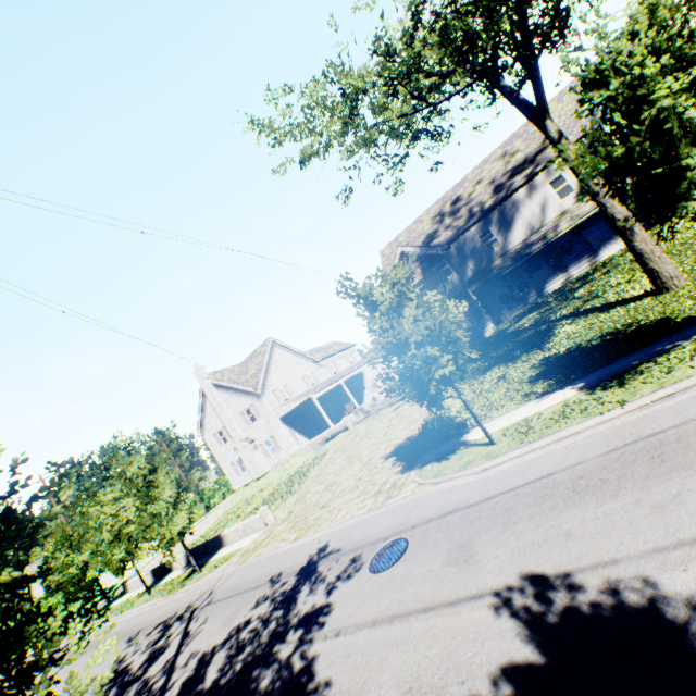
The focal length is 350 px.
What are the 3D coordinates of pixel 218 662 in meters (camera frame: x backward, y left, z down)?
(-8.46, 3.16, 7.65)

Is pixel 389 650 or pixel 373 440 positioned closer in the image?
pixel 389 650

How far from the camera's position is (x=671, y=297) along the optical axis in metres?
11.5

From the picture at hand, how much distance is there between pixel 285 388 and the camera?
34.7 metres

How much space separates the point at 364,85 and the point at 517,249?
14.4 metres

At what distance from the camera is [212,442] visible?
36.5 metres

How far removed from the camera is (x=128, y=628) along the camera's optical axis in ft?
56.4

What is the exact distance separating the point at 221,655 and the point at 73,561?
2508cm

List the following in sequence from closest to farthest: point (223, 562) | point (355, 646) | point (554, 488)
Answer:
point (355, 646)
point (554, 488)
point (223, 562)

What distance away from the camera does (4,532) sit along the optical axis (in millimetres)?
2113

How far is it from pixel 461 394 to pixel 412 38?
14.5 metres

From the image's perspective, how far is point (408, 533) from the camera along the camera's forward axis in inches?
335

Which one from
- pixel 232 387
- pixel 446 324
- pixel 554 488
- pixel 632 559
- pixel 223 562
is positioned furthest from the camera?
pixel 232 387

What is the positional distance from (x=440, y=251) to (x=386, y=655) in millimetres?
24079

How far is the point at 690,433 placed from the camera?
19.0 ft

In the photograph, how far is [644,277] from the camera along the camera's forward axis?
14359 mm

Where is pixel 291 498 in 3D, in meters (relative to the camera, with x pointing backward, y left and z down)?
(-20.39, 3.28, 8.83)

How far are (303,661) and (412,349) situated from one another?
6.99m

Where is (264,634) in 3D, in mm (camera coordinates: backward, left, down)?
(-8312, 1987, 6845)

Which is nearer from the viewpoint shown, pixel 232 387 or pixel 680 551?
pixel 680 551

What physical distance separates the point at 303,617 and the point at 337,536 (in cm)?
325

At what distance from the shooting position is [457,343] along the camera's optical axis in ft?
32.1

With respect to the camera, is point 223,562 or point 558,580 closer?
point 558,580
